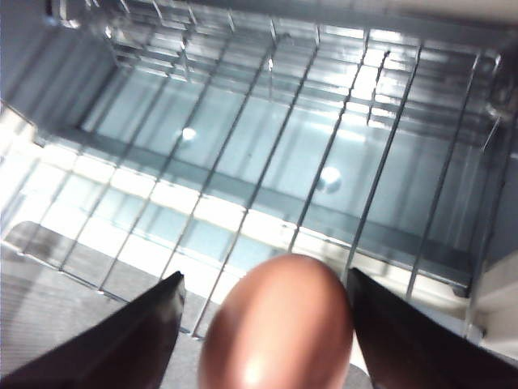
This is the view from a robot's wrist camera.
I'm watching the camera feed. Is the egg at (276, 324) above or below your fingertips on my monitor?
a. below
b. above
a
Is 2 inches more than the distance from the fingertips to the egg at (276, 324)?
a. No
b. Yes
b
